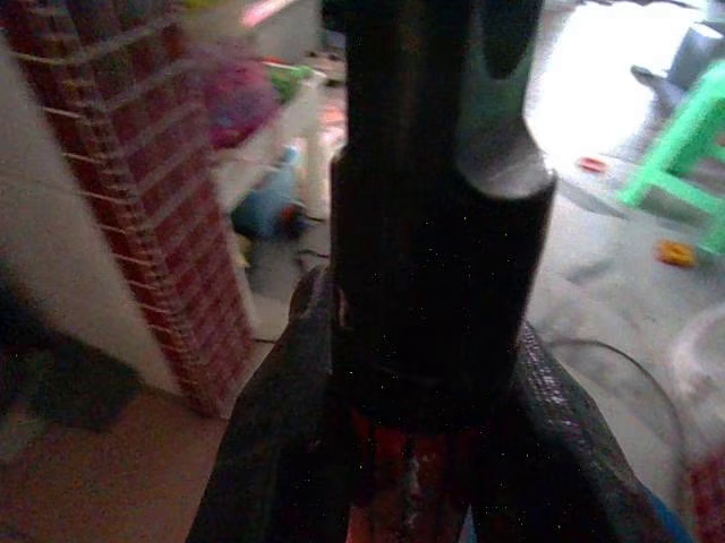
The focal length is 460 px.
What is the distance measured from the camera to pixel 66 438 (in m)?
0.783

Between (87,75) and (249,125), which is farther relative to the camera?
(249,125)

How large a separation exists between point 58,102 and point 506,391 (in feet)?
1.530

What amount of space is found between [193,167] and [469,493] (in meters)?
0.560

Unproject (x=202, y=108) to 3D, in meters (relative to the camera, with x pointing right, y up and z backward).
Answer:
(-0.197, 0.191, -0.544)

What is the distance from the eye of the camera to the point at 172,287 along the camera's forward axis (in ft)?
1.907

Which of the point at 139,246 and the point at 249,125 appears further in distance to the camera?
the point at 249,125

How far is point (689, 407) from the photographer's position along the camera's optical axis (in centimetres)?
83.9

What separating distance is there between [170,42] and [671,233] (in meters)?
1.205

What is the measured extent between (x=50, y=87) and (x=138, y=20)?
3.90 inches

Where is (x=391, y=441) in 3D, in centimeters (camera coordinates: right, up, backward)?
(0.3, -2.3, -6.1)

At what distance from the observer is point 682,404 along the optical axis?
85.0 cm

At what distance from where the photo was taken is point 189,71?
1.655ft

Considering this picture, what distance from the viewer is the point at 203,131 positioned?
0.559 m

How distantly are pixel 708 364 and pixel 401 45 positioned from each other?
3.366 feet

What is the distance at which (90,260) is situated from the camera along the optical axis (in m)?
0.567

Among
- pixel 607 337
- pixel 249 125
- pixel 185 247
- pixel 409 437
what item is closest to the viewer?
pixel 409 437

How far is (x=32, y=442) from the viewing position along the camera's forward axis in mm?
778

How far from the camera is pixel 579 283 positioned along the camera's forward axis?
1.049m

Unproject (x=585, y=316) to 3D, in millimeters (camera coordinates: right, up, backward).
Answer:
(461, -101, -985)

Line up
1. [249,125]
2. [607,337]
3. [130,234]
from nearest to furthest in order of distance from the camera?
[130,234] → [249,125] → [607,337]

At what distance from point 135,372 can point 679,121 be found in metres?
1.316

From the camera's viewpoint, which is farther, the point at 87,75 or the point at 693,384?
the point at 693,384
